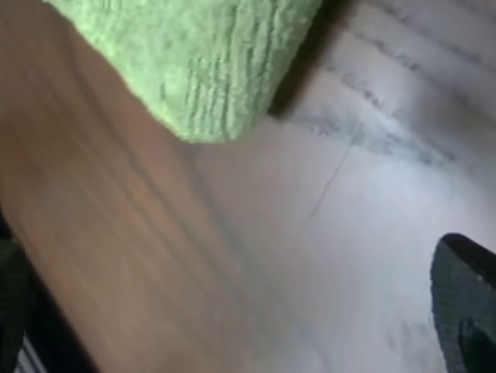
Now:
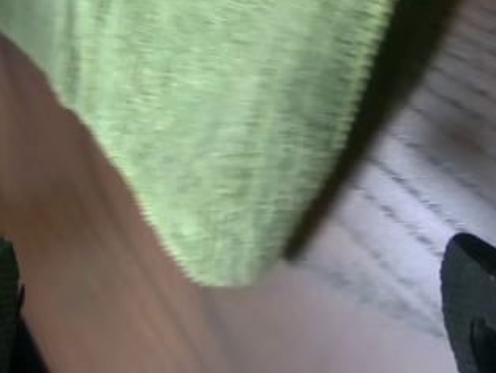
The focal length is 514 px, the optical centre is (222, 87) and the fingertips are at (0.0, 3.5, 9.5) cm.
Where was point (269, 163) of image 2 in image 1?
out of view
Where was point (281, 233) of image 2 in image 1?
[270, 77]
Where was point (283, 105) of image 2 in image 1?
out of view
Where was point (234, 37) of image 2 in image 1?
out of view
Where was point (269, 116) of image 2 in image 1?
out of view
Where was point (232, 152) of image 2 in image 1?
out of view
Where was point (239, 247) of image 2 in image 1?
[226, 95]
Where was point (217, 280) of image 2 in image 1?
[204, 134]
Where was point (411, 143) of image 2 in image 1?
out of view
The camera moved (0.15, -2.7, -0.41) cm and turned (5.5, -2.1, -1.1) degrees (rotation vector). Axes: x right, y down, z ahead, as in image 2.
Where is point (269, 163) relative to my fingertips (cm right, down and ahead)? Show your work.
Same point in image 1: out of view, so can't triangulate
Depth by eye: about 12.1 cm
Right of the camera = (x - centre x) * depth / focal length = (269 - 222) * 12.1 / 514 = 1.1 cm
Down from the camera = (y - centre y) * depth / focal length = (163 - 87) * 12.1 / 514 = 1.8 cm
From the fingertips = (right, down, depth) - fingertips = (1.1, 1.8, 12.1) - (0.0, 3.5, 9.5) = (1.1, -1.7, 2.6) cm
If I closed now, would that point be between the fingertips? no
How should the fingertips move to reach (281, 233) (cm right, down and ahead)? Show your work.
Same point in image 1: (270, 77)
Lens distortion: small
Corrected for the turn = (270, 77) rotated by (-5.5, 2.1, 1.1) degrees = (289, 128)
Parallax in y = 128 - 233 = -105 px
Pixels from centre = 128 - 87 = 41 px
Depth = (focal length * move down - pixels from centre * move ahead) / parallax = (514 * (-2.7) - 41 * (-0.41)) / (-105) = (-1387.8 - (-16.81)) / (-105) = -1370.99 / (-105) = 13.1 cm
Right of the camera = (x - centre x) * depth / focal length = (281 - 222) * 13.1 / 514 = 1.5 cm
Down from the camera = (y - centre y) * depth / focal length = (233 - 87) * 13.1 / 514 = 3.7 cm
From the fingertips = (right, down, depth) - fingertips = (1.5, 3.7, 13.1) - (0.0, 3.5, 9.5) = (1.5, 0.2, 3.6) cm
If I closed now, would that point be between the fingertips? no
